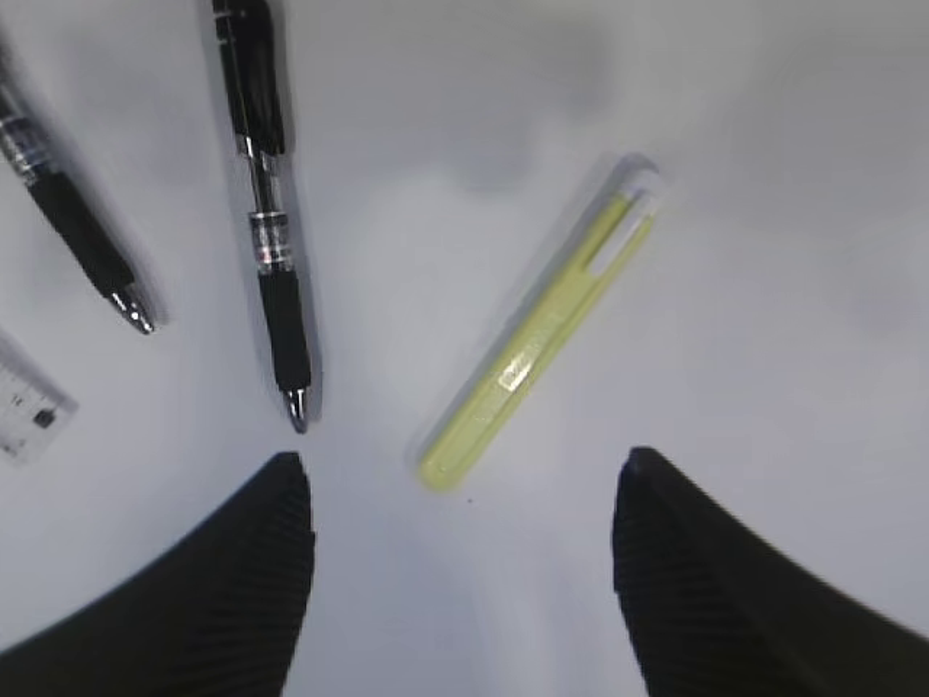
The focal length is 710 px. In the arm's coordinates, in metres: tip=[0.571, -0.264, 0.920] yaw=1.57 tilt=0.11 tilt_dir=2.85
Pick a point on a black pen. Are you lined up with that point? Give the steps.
Black pen: at (23, 144)
Going straight down, the gripper lands at: (442, 282)
Gap right in the picture ≈ -0.123 m
Gap up in the picture ≈ 0.045 m
Picture right, in the arm's axes = (cos(yaw), sin(yaw)) = (cos(1.57), sin(1.57)) = (0.001, 1.000)
Picture up, in the arm's axes = (-sin(yaw), cos(yaw)) = (-1.000, 0.001)
Move = gap right * picture right + gap up * picture up = -0.123 * (0.001, 1.000) + 0.045 * (-1.000, 0.001) = (-0.045, -0.123) m
New position = tip + move = (0.571, -0.264) + (-0.045, -0.123) = (0.526, -0.387) m
Distance to move = sqrt((-0.045)^2 + (-0.123)^2) = 0.131 m
Lined up (within 0.02 m)? 0.131 >= 0.02, so no
